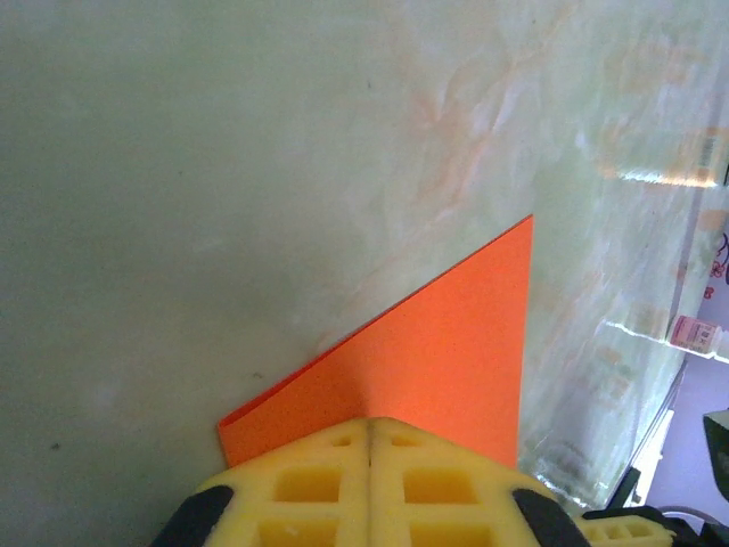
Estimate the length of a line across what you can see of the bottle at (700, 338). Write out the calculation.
Real span ≈ 2.6 cm
Edges: (696, 353), (706, 323)
Apparent span = √((706 - 696)² + (353 - 323)²) = 32 px
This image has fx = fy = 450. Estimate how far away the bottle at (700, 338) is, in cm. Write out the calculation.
Distance = focal length · real span / apparent span = 450 · 2.6 / 32 = 36.6 cm
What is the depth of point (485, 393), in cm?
13.5
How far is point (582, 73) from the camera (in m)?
0.123
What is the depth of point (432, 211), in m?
0.090
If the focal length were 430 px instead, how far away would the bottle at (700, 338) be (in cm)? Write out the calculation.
Distance = focal length · real span / apparent span = 430 · 2.6 / 32 = 34.9 cm
